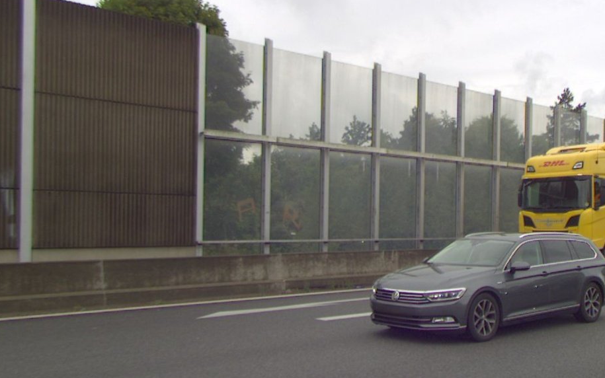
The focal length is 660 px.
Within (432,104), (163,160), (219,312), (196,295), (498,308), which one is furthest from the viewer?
(432,104)

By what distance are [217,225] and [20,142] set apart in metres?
16.2

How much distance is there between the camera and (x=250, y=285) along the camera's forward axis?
15482 millimetres

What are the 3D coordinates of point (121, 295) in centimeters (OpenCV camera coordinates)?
(-368, 211, 1374)

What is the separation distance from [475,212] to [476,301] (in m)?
37.3

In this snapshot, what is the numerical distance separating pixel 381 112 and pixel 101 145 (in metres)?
8.66

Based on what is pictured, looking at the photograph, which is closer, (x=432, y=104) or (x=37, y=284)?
(x=37, y=284)

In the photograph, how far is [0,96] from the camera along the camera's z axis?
14.1m

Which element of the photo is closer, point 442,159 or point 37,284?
point 37,284

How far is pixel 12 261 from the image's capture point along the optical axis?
14243 millimetres

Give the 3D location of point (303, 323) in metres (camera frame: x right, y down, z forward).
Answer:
(0.03, 2.07, 10.46)

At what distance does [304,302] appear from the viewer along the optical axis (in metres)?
13.4

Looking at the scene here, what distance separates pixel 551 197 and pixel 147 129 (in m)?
12.1

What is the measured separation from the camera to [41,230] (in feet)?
47.7

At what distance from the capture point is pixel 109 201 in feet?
50.4

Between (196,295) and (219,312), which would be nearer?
(219,312)

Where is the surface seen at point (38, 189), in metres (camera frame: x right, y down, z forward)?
(-5.57, 0.03, 14.51)

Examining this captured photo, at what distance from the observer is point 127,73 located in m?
15.7

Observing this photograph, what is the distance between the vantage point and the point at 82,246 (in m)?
15.0

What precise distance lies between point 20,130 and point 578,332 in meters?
11.6

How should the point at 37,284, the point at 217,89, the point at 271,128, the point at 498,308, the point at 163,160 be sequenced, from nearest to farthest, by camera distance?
the point at 498,308 → the point at 37,284 → the point at 163,160 → the point at 271,128 → the point at 217,89

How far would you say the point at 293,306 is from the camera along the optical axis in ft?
41.1

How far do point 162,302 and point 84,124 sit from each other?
425 centimetres
